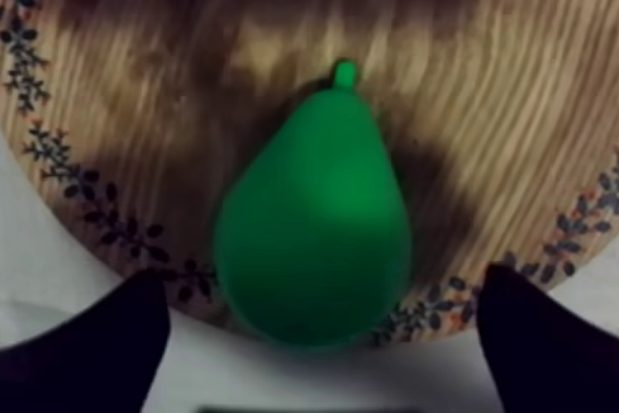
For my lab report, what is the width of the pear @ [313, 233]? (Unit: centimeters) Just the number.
5.8

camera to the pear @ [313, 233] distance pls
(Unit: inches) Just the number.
5.3

